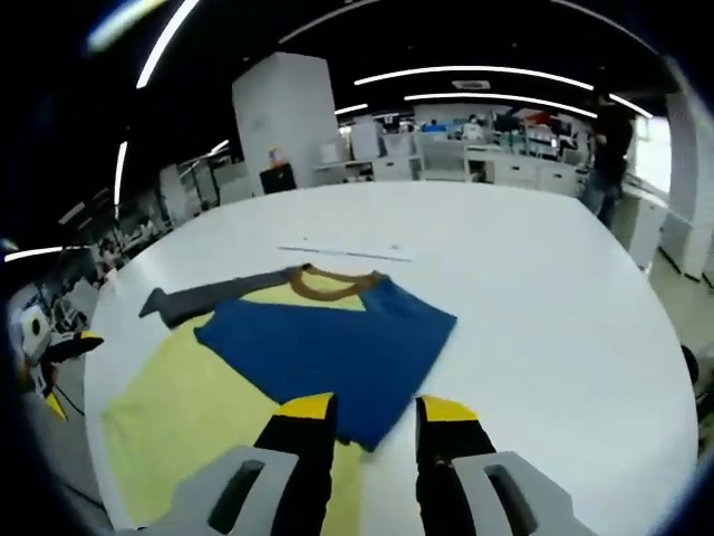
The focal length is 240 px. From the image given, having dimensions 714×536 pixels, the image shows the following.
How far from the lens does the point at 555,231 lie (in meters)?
0.364

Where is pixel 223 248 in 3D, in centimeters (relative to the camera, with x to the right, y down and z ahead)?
(-40.3, -11.0, 55.5)

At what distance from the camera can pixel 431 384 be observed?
0.174 metres

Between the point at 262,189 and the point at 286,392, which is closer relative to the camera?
the point at 286,392

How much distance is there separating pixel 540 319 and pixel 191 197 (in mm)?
6024

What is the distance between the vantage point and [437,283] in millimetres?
284

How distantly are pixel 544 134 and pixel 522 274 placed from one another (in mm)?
5674

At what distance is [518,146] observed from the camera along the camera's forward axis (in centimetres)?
382.8

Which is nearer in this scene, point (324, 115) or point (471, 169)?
point (471, 169)

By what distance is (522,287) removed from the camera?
9.83 inches

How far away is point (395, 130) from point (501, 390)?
511.9cm

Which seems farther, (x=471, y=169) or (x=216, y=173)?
(x=216, y=173)

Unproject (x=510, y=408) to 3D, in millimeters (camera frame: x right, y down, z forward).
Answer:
(106, 90, 140)

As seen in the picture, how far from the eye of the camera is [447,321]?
0.731 feet

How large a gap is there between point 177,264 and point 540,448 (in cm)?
87.4

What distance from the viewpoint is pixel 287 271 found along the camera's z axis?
0.362m

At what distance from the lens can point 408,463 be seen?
0.406 ft

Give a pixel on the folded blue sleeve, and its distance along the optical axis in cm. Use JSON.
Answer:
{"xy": [335, 352], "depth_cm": 21.1}
